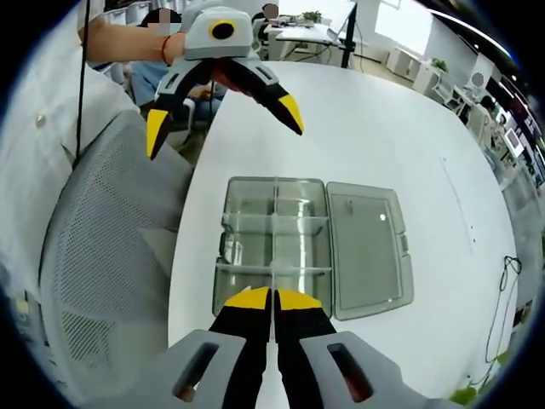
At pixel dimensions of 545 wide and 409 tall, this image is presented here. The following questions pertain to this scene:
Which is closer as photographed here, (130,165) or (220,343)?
(220,343)

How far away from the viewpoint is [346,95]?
40.4cm

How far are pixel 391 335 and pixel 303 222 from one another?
0.673 feet

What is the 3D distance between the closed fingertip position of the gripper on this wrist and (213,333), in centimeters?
7.6

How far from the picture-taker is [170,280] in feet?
0.660

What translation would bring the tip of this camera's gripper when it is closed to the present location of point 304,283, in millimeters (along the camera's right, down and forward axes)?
(33, 28, 75)

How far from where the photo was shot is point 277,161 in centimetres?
28.5

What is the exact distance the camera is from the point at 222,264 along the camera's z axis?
0.162 meters

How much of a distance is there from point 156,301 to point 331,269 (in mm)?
229

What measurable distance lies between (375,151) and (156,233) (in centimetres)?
41.0

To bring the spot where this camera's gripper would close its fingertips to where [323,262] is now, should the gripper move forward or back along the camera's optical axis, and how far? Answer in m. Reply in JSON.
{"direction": "forward", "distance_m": 0.068}

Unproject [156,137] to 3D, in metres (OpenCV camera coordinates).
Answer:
(-0.103, -0.063, 0.126)

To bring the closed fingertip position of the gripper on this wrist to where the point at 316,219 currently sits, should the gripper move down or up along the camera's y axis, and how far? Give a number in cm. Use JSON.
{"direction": "up", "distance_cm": 5.0}

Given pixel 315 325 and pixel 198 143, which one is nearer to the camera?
pixel 315 325

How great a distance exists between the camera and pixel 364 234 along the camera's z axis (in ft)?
0.669

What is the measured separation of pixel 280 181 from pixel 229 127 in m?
0.200

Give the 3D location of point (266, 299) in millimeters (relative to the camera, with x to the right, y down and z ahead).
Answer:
(-4, 52, 93)

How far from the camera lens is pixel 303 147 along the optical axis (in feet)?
0.984

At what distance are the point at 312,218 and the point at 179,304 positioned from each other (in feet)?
0.650

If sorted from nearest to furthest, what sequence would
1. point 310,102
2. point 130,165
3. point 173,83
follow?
1. point 173,83
2. point 130,165
3. point 310,102

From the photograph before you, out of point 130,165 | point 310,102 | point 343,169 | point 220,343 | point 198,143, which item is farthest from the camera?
point 198,143

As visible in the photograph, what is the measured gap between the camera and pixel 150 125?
0.124 meters

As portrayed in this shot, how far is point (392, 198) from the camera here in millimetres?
220

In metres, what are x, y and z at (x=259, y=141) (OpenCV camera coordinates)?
(-0.025, -0.121, 0.308)

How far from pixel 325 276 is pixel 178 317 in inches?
7.49

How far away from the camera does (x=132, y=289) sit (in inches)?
6.36
